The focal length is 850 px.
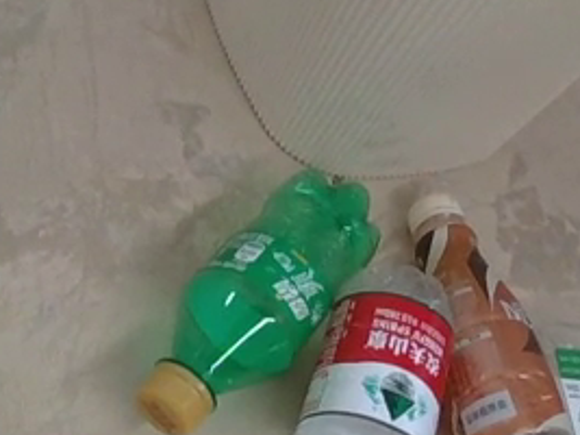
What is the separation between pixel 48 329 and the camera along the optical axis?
1.296ft

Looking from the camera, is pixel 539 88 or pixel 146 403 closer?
pixel 146 403

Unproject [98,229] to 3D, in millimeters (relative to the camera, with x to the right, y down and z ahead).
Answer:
(-97, 6, 435)

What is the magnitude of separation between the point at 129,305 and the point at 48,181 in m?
0.079

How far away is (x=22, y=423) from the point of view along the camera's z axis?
14.47 inches

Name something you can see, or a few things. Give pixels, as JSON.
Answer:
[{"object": "clear bottle", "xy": [370, 377]}]

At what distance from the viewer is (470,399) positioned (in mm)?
412

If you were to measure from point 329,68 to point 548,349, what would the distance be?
19.3cm

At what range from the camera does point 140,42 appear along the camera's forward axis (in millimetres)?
519

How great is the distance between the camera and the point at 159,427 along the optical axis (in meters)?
0.367

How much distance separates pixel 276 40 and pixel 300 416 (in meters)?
0.208

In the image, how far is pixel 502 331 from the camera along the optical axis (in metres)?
0.426

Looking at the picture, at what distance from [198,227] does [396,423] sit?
158mm

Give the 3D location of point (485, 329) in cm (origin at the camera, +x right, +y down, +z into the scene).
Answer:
(9.9, 5.7, 42.8)

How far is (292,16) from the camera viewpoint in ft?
1.511

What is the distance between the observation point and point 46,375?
0.383m

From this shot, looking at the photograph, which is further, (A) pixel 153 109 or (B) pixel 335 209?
(A) pixel 153 109

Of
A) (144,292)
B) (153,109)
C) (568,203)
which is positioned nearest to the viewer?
(144,292)
